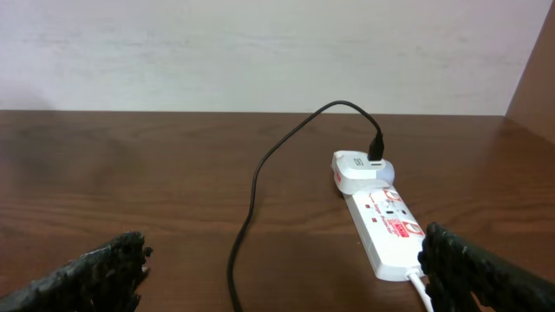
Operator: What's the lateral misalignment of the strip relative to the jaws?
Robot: Right 11.5 cm
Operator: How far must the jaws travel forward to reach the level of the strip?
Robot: 17.5 cm
